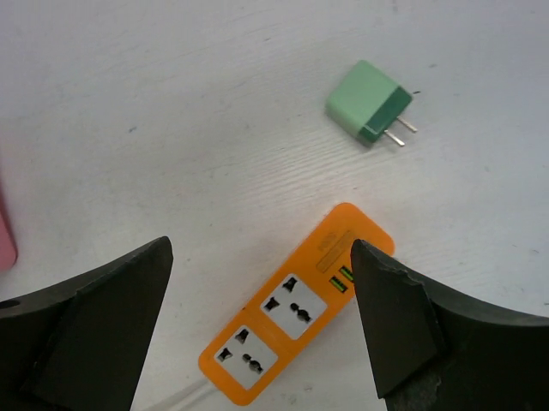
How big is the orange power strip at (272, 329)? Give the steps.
Real span ≈ 15.7 cm
Endpoints: (218, 388), (372, 221)
Apparent span = √((372 − 218)² + (388 − 221)²) = 227 px
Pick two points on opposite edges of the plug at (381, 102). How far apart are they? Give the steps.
Real span ≈ 4.3 cm
Endpoints: (353, 136), (397, 84)
Apparent span = √((397 − 353)² + (136 − 84)²) = 68 px
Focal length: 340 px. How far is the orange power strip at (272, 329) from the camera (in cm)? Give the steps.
Depth = focal length × real span / apparent span = 340 × 15.7 / 227 = 23.5 cm
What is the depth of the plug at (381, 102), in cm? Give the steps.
Depth = focal length × real span / apparent span = 340 × 4.3 / 68 = 21.5 cm
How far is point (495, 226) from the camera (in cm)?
23.6
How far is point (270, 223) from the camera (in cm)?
25.9
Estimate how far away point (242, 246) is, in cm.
26.2
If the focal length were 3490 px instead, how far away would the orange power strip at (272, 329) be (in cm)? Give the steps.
Depth = focal length × real span / apparent span = 3490 × 15.7 / 227 = 241.4 cm
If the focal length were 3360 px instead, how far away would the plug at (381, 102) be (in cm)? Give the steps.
Depth = focal length × real span / apparent span = 3360 × 4.3 / 68 = 212.5 cm
